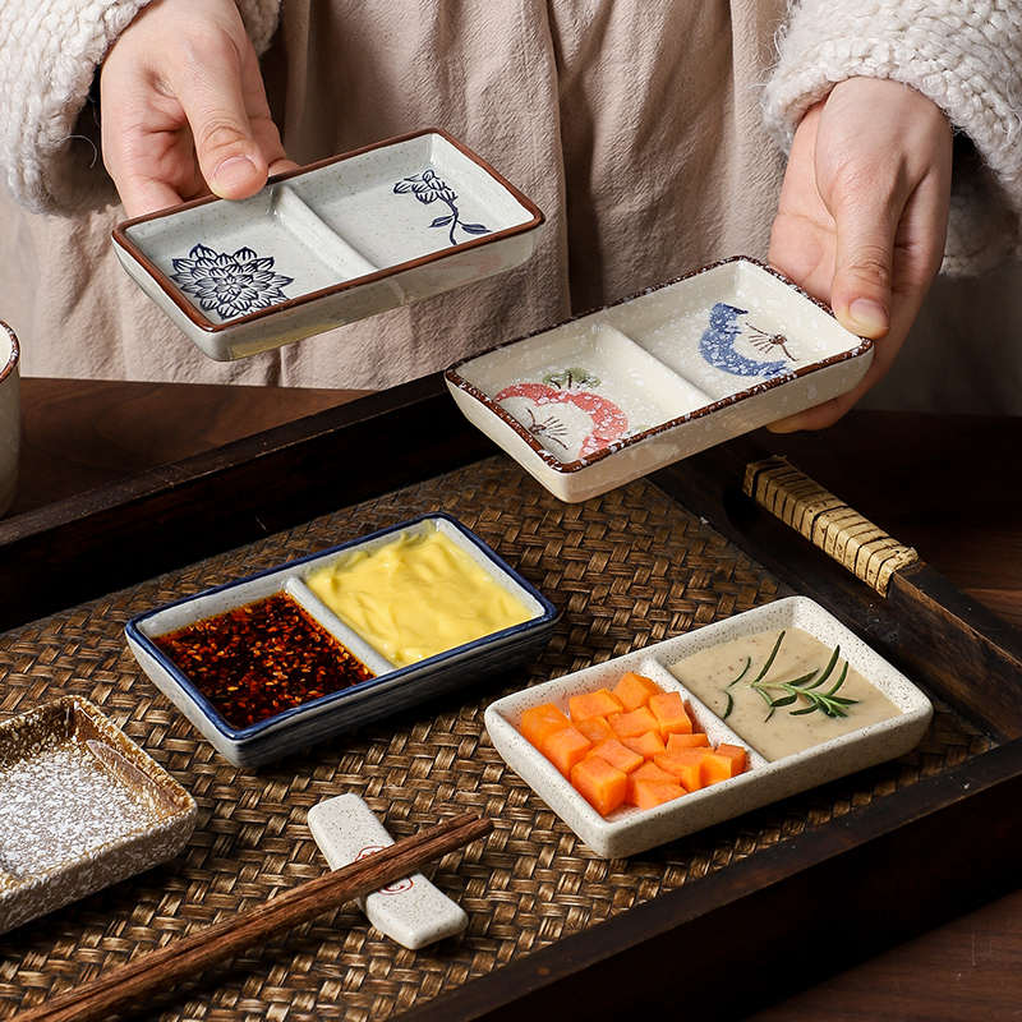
| the blue rimmed ceramic dish located at <357, 644>/pixel <221, 422> farther from lens | pixel <221, 422> |
| the blue flower painted dish located at <328, 244> vs the white ceramic chopstick rest nearer | the white ceramic chopstick rest |
| lens-to-rosemary sprig distance | 671 millimetres |
| the divided dish with chili oil located at <334, 644> camera distance | 694 millimetres |
